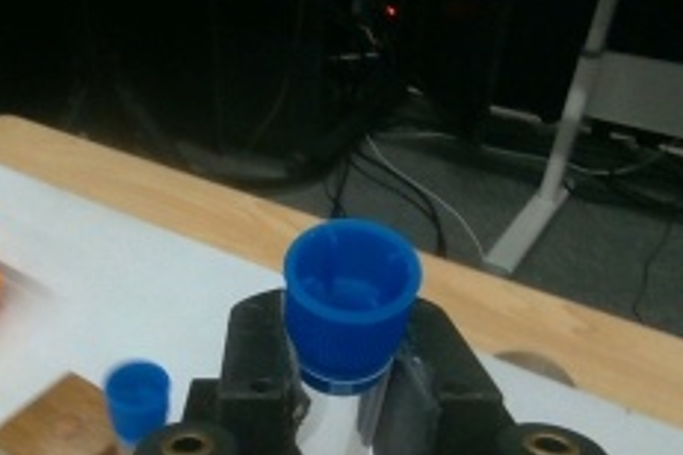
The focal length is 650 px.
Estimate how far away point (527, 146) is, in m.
1.930
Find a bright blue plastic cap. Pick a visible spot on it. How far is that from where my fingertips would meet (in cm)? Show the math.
Where the fingertips would meet: pixel (318, 350), depth ≈ 11.2 cm
Bright blue plastic cap: pixel (353, 267), depth ≈ 7.0 cm
Forward = object depth − fingertip depth = 7.0 − 11.2 = -4.2 cm
Right of the fingertips ≈ 0.0 cm
Down from the fingertips ≈ -1.1 cm
Total distance = √(forward² + right² + down²) = √((-4.2)² + 0.0² + (-1.1)²) = 4.3 cm
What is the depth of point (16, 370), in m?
0.337
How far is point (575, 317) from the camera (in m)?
0.398
